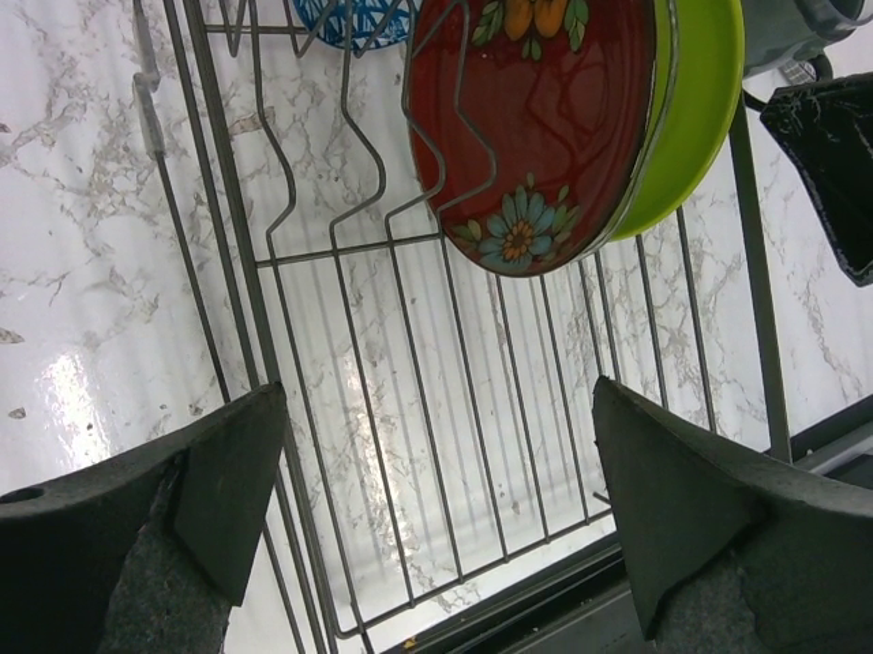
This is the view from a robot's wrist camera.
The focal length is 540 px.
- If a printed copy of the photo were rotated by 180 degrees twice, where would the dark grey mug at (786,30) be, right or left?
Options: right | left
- right
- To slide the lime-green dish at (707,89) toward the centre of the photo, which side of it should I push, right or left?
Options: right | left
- right
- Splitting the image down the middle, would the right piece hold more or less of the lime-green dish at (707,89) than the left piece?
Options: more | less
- more
